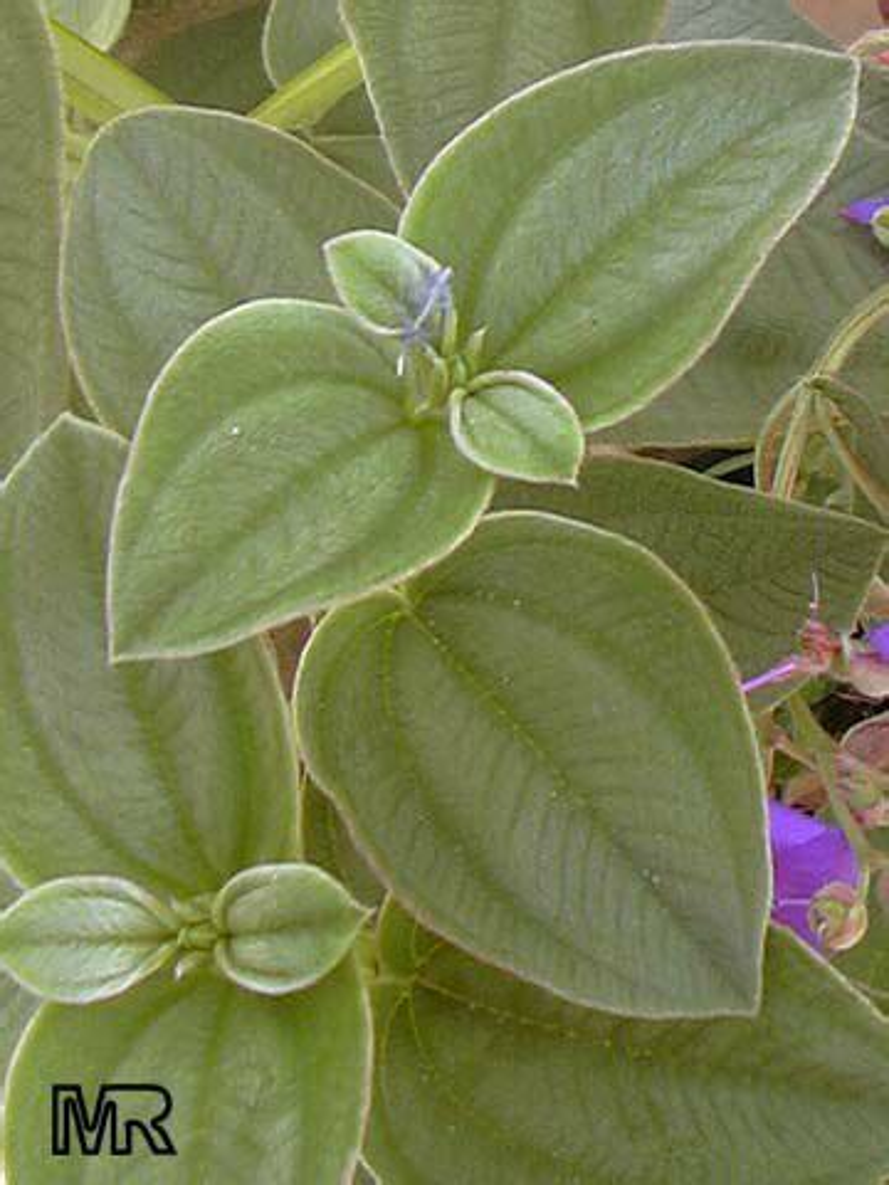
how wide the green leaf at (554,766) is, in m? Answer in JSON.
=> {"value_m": 0.067}
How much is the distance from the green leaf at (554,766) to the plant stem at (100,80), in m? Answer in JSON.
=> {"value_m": 0.200}
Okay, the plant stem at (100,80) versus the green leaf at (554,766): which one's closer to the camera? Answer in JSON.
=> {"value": "green leaf"}
